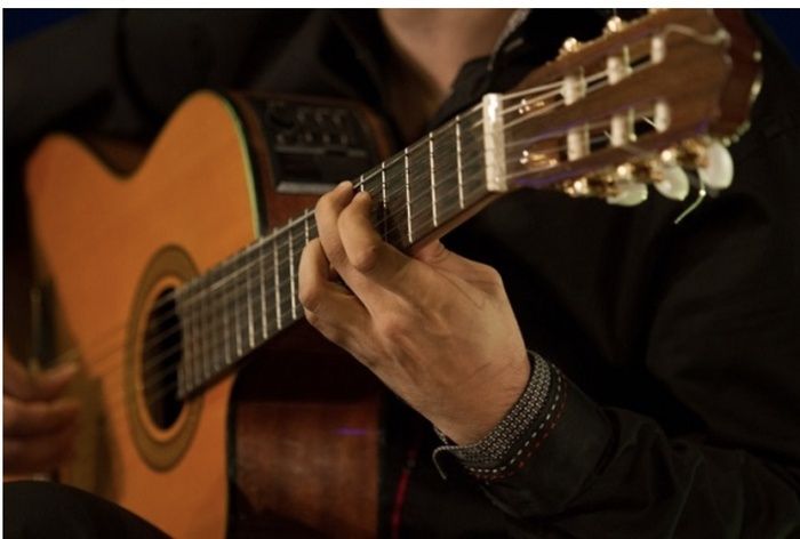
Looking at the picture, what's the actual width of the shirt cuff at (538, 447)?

8.0 cm

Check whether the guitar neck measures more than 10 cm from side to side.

No

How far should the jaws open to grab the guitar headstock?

8.7 cm

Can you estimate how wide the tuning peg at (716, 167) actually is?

1.7 cm

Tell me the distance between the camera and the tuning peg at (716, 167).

94.0 cm

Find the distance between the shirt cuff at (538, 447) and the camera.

111.9 cm

